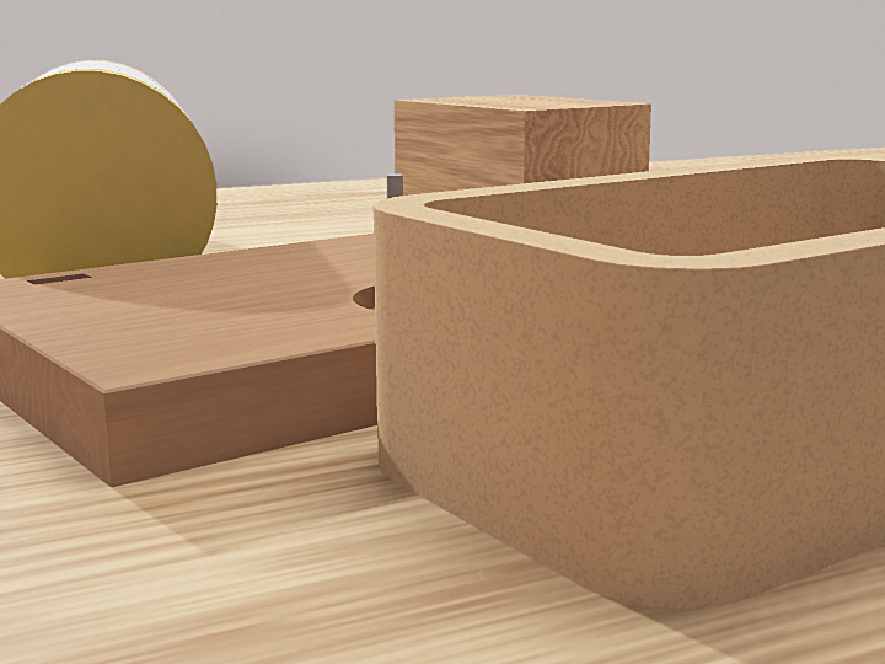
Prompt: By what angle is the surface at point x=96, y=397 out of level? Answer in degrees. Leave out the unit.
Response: 89

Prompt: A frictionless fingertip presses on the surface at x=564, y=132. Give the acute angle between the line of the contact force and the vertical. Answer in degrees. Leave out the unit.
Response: 90

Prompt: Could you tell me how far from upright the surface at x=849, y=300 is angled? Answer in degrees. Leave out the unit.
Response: 0

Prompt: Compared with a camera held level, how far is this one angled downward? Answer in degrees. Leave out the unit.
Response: 14

